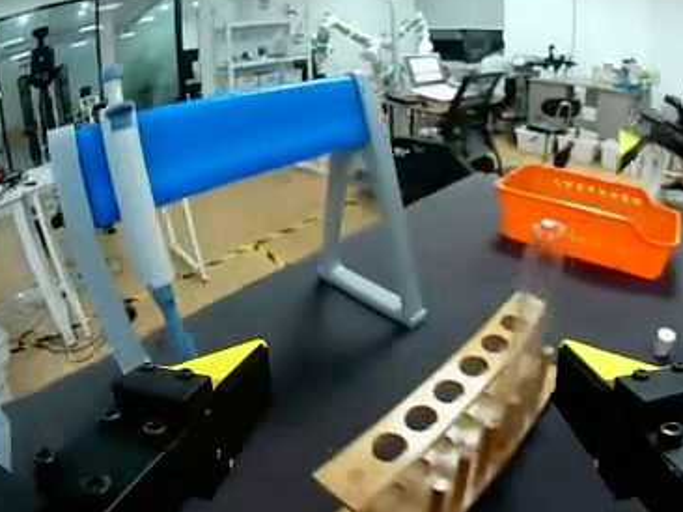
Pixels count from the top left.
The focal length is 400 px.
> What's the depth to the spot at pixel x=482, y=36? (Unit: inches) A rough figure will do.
194 inches
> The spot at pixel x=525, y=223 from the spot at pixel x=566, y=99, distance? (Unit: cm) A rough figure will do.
217 centimetres
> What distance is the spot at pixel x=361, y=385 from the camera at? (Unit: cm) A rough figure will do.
37 centimetres
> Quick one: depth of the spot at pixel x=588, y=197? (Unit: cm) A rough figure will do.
58 centimetres
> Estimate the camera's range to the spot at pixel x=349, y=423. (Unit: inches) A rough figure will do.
13 inches
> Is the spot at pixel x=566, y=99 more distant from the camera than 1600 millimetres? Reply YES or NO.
YES
